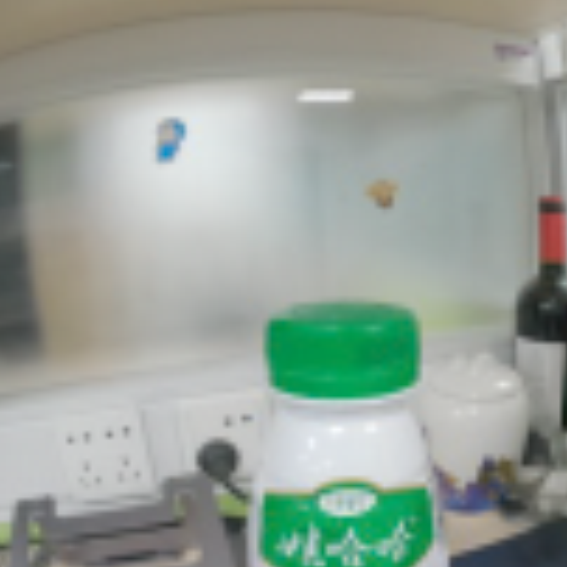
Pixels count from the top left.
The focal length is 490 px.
[request] Could you work out the distance between the white plastic bottle at (x=345, y=547) and the dark wine bottle at (x=552, y=322)? A rough figure will do. Write numbers in words.
[reply] sixteen inches
[request] the dark wine bottle at (x=552, y=322) further than 8 inches from cam
True or false?
[reply] true
[request] Tell me the distance from the viewpoint to the surface at (x=552, y=294). A rough figure will do. Write numbers in words.
[reply] sixteen inches
[request] Estimate how far from the lens the white plastic bottle at (x=345, y=547) is. A rough figure will do. Write numbers in words.
[reply] three inches
[request] So how far is the surface at (x=508, y=36) from the surface at (x=423, y=193)? A rough figure will do. Write numbers in words.
[reply] eight inches
[request] Find out if the surface at (x=294, y=378) is farther than 6 inches from the camera
True or false?
[reply] false
[request] From where this photo was taken, how far away is the surface at (x=508, y=36)? A rough figure will do. Write numbers in words.
[reply] eighteen inches
